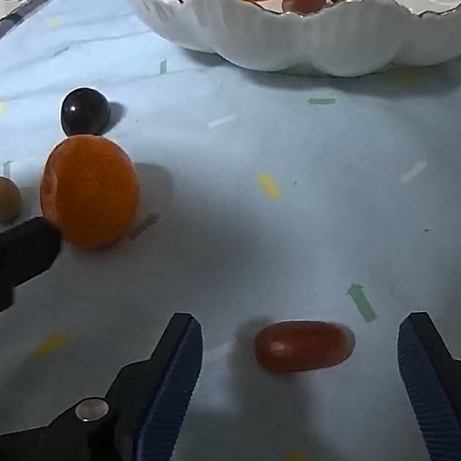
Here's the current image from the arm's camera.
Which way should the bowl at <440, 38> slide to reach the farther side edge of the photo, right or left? left
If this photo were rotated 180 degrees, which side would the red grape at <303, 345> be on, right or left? left
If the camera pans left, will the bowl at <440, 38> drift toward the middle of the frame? no
